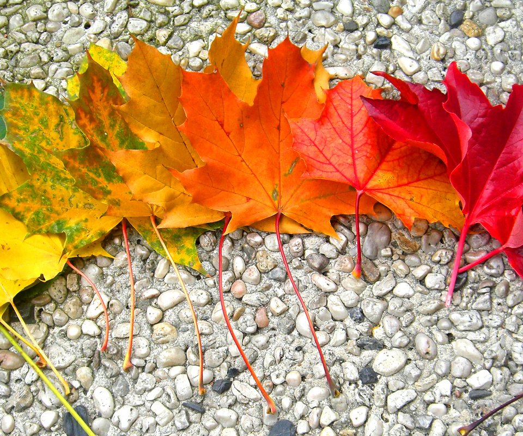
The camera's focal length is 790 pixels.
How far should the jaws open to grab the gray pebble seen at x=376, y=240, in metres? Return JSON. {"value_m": 0.013}
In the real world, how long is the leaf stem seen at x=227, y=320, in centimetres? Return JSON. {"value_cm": 10.6}
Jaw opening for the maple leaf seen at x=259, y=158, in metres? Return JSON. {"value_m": 0.105}
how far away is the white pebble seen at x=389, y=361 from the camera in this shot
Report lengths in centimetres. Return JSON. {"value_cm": 41.5}
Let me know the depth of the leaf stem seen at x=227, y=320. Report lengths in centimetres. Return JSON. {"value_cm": 41.8}
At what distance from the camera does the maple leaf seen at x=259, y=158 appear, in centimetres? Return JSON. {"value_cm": 42.0}
